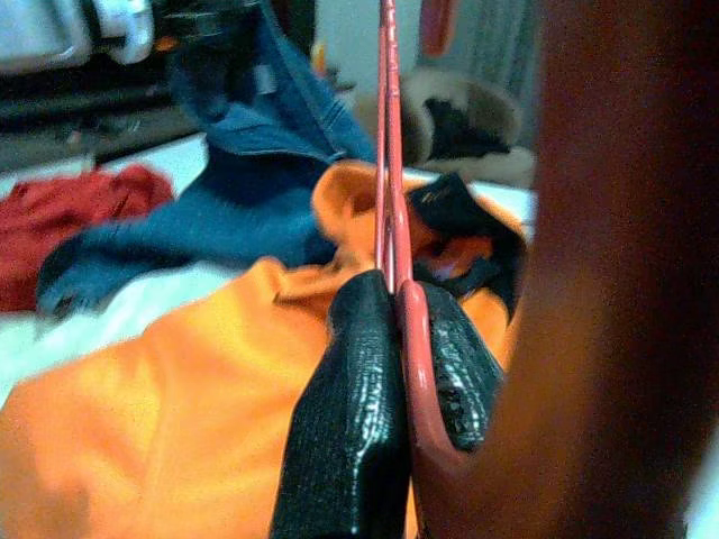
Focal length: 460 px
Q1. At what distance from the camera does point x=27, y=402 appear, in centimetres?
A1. 22.4

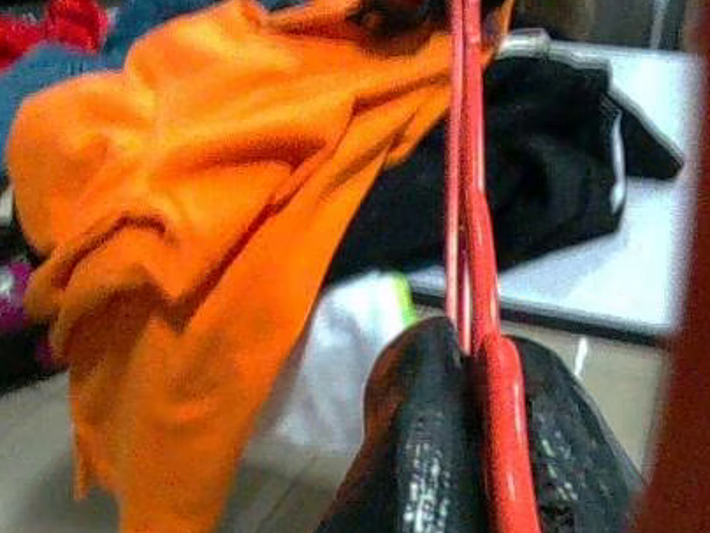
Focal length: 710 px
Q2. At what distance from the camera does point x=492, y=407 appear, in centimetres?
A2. 6.7

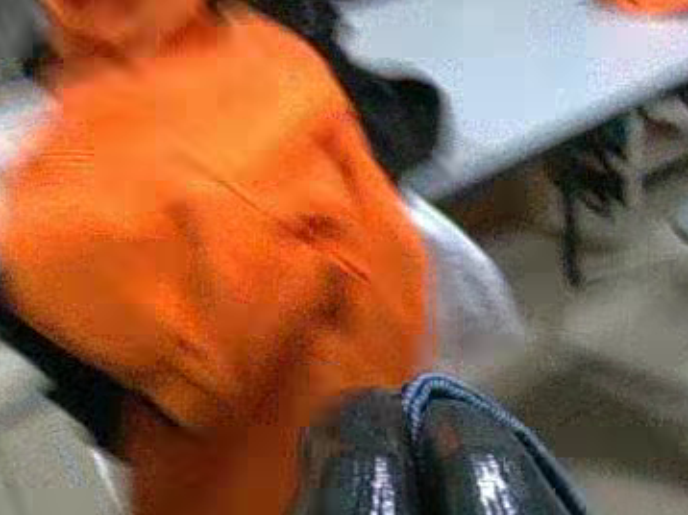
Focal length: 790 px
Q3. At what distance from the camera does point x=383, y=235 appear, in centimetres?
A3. 41.1

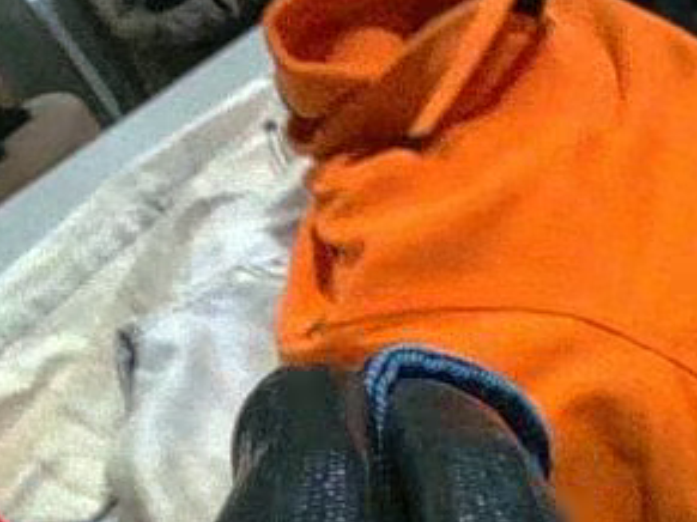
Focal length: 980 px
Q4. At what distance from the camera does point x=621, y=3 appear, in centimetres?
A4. 42.7

